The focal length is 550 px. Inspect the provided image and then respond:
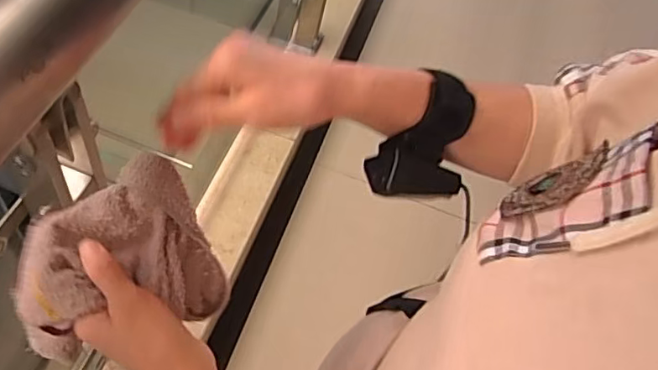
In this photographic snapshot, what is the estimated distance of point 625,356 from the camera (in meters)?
0.22

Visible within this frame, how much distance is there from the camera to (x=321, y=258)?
1690mm

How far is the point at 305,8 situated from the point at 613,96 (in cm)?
135.2

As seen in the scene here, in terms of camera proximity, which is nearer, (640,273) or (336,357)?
(640,273)

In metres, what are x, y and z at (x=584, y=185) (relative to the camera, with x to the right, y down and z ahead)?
(0.118, -0.001, 0.291)

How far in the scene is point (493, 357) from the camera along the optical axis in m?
0.27

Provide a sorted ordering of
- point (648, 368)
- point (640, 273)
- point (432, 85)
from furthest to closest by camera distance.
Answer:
point (432, 85) > point (640, 273) > point (648, 368)

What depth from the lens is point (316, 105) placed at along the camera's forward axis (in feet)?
1.18

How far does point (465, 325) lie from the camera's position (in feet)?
0.97

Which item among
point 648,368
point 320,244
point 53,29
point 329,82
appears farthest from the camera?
point 320,244

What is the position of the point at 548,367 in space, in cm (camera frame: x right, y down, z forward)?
(8.4, 7.1, 24.5)

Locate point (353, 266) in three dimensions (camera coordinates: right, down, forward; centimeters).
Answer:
(6.3, 24.0, 170.1)

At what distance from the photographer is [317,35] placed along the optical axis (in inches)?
66.84

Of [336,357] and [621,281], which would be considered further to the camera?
[336,357]

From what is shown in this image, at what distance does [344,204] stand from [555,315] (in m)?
1.39

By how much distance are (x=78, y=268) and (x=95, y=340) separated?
0.158 feet

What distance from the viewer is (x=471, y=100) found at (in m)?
0.40

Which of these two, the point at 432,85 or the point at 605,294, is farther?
the point at 432,85

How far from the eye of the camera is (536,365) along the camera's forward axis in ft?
0.82

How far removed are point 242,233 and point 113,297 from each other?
98.0 centimetres

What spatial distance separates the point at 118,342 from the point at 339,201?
4.328ft

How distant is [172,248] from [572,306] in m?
0.25

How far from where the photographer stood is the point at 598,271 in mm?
253
